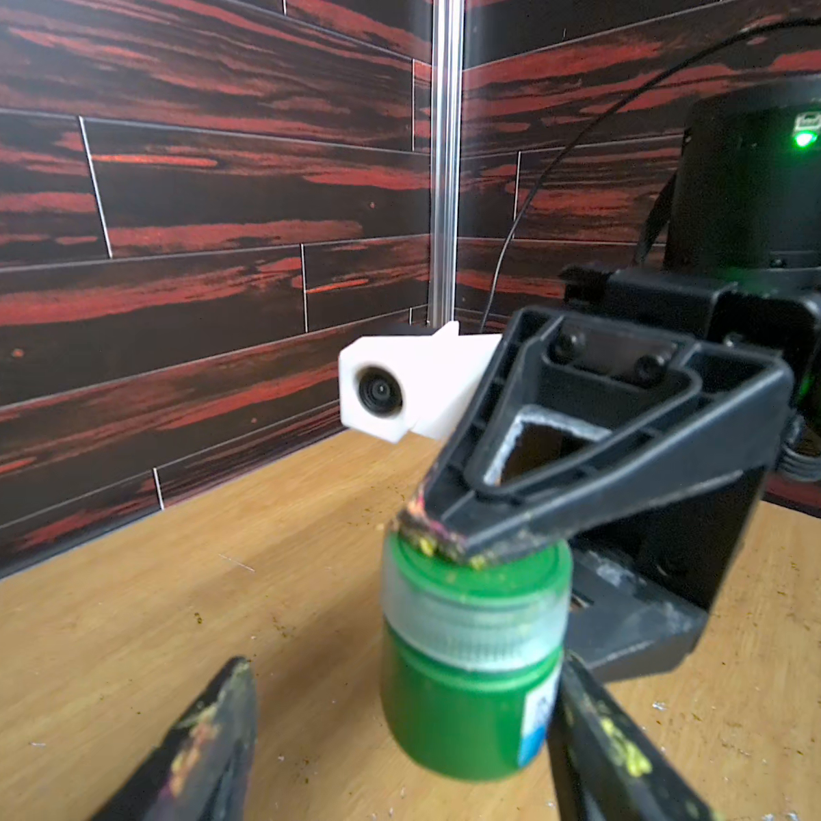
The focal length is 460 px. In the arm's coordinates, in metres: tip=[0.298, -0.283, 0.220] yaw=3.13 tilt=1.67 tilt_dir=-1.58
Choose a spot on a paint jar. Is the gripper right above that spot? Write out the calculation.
Paint jar: at (465, 696)
Spot straight below the gripper: (391, 675)
Offset right in the image ≈ 0.013 m
Offset up in the image ≈ -0.014 m
Image right, in the arm's axes = (cos(yaw), sin(yaw)) = (cos(3.13), sin(3.13)) = (-1.000, 0.012)
Image up, in the arm's axes = (-sin(yaw), cos(yaw)) = (-0.012, -1.000)
Move = offset right × image right + offset up × image up = 0.013 × (-1.000, 0.012) + (-0.014) × (-0.012, -1.000) = (-0.013, 0.014) m
Target = tip + move = (0.298, -0.283) + (-0.013, 0.014) = (0.285, -0.269) m
Distance to move = √((-0.013)² + 0.014²) = 0.019 m
Lined up (within 0.02 m)? 0.019 < 0.02, so yes
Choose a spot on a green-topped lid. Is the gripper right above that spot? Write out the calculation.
Green-topped lid: at (473, 589)
Spot straight below the gripper: (391, 675)
Offset right in the image ≈ 0.014 m
Offset up in the image ≈ -0.010 m (as if seen from straight overhead; perspective puts the point's pixel above the landing spot)
Image right, in the arm's axes = (cos(yaw), sin(yaw)) = (cos(3.13), sin(3.13)) = (-1.000, 0.012)
Image up, in the arm's axes = (-sin(yaw), cos(yaw)) = (-0.012, -1.000)
Move = offset right × image right + offset up × image up = 0.014 × (-1.000, 0.012) + (-0.010) × (-0.012, -1.000) = (-0.014, 0.010) m
Target = tip + move = (0.298, -0.283) + (-0.014, 0.010) = (0.284, -0.273) m
Distance to move = √((-0.014)² + 0.010²) = 0.017 m
Lined up (within 0.02 m)? 0.017 < 0.02, so yes
